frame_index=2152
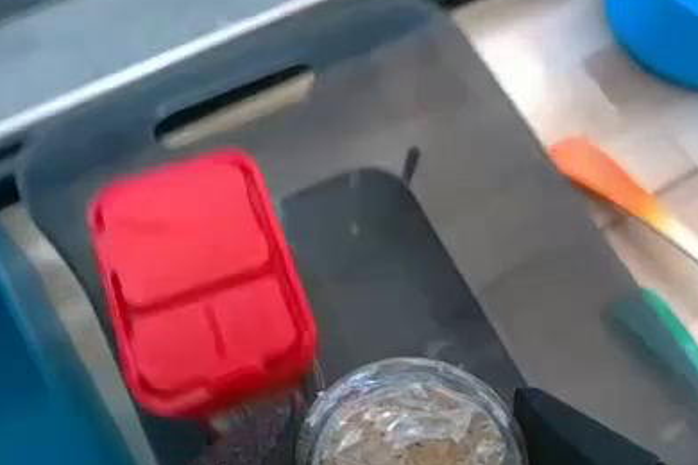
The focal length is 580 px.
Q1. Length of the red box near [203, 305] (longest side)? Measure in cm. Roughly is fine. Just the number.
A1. 7

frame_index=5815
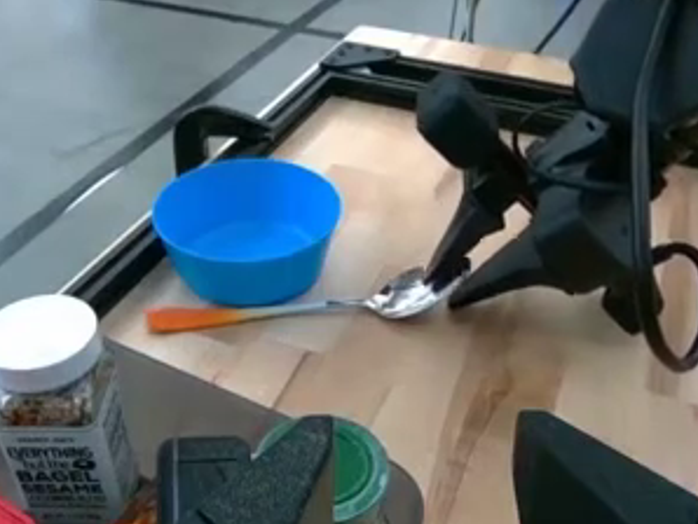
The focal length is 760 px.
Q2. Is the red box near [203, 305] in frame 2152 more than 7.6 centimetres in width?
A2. no

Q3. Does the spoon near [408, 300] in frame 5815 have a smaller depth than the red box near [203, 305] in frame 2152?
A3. no

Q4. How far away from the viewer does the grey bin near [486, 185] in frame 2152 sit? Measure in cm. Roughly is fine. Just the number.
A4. 25

